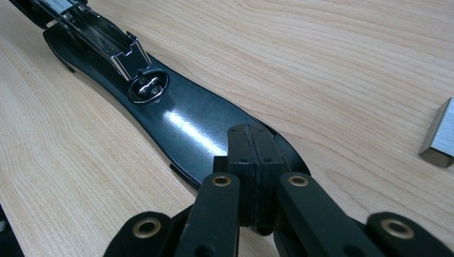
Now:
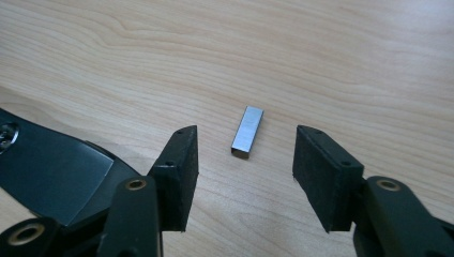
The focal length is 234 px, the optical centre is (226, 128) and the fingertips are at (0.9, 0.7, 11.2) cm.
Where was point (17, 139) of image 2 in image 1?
[166, 89]
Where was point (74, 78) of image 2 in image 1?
[214, 37]
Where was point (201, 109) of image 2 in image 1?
[370, 93]
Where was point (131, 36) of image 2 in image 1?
[276, 1]
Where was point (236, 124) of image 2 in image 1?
[423, 119]
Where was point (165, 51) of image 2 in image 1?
[319, 21]
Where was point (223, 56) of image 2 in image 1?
[398, 33]
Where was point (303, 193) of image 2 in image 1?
out of view
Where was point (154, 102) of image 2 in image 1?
[308, 74]
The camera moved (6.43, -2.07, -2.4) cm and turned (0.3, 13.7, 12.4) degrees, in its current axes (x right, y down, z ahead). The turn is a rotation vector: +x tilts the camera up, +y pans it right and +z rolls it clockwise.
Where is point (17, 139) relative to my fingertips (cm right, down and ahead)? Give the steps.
Match in image 1: (166, 89)
Lens distortion: small
With the camera's turn undone = (166, 89) rotated by (-0.3, -13.7, -12.4) degrees = (94, 108)
Parallax in x = 94 - 17 = 77 px
Pixels from centre = 94 - 226 = -132 px
Depth = (focal length * move right - pixels from centre * move ahead) / parallax = (234 * 6.43 - (-132) * (-2.4)) / 77 = (1504.62 - 316.8) / 77 = 1187.82 / 77 = 15.4 cm
Right of the camera ~ -13.9 cm
Down from the camera ~ 0.8 cm
From the fingertips = (right, down, depth) - fingertips = (-13.9, 0.8, 15.4) - (0.9, 0.7, 11.2) = (-14.8, 0.1, 4.2) cm
Between the fingers? no
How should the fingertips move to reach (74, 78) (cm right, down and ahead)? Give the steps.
Match in image 1: (214, 37)
Lens distortion: small
With the camera's turn undone = (214, 37) rotated by (-0.3, -13.7, -12.4) degrees = (136, 45)
Parallax in x = 136 - 74 = 62 px
Pixels from centre = 136 - 226 = -90 px
Depth = (focal length * move right - pixels from centre * move ahead) / parallax = (234 * 6.43 - (-90) * (-2.4)) / 62 = (1504.62 - 216) / 62 = 1288.62 / 62 = 20.8 cm
Right of the camera ~ -13.7 cm
Down from the camera ~ -4.4 cm
From the fingertips = (right, down, depth) - fingertips = (-13.7, -4.4, 20.8) - (0.9, 0.7, 11.2) = (-14.6, -5.1, 9.6) cm
Between the fingers? no
